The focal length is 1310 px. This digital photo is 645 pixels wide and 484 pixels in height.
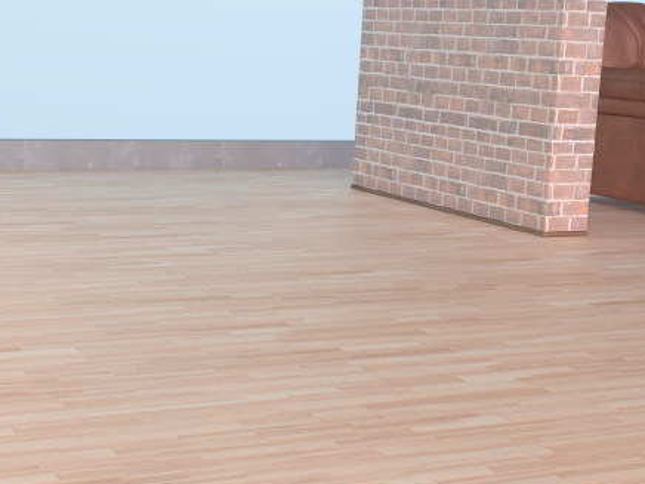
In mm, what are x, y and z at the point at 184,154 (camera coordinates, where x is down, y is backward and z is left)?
(-443, -6632, 703)

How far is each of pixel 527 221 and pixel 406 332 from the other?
191 cm

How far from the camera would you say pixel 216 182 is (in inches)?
241

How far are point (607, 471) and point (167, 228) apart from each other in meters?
2.63

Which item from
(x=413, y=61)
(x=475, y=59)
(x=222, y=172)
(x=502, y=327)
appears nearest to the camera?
(x=502, y=327)

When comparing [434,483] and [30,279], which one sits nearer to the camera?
[434,483]

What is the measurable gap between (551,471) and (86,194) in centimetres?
351

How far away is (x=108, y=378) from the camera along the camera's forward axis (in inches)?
105

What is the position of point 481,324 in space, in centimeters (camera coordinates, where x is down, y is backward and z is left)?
(21, -341, -41)

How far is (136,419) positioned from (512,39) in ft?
10.2

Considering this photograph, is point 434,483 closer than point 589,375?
Yes

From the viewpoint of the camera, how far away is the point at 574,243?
4872mm

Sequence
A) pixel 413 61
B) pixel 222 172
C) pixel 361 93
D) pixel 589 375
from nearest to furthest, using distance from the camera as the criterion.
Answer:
pixel 589 375, pixel 413 61, pixel 361 93, pixel 222 172

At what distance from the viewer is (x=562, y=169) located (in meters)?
4.98

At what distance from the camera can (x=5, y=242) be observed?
13.8 feet

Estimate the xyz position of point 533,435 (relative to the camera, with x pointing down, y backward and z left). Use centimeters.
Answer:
(36, -248, -39)

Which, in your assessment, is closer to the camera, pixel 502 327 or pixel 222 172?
pixel 502 327

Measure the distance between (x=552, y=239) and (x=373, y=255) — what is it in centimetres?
90

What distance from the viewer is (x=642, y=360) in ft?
10.3

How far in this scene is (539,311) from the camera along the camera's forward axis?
3616 millimetres

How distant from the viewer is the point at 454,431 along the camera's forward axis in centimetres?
247

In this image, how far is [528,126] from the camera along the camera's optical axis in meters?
5.05

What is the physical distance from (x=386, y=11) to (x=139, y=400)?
366 cm
